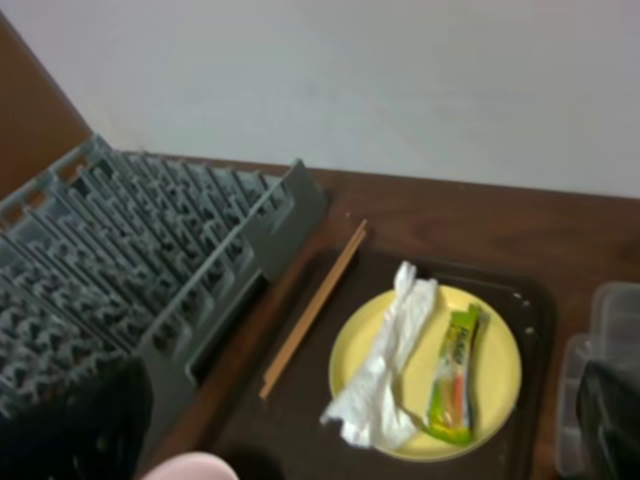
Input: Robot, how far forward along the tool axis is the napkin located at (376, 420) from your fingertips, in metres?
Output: 0.214 metres.
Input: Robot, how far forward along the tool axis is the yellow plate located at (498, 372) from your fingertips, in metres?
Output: 0.250 metres.
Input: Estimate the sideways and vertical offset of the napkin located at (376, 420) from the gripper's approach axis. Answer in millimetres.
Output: The sideways and vertical offset from the gripper's axis to the napkin located at (376, 420) is 15 millimetres to the right and 240 millimetres down.
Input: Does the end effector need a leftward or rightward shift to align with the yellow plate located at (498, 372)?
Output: From what I can see, right.
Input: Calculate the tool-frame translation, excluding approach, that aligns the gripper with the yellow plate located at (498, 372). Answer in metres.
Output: Go 0.131 metres to the right and 0.216 metres down.
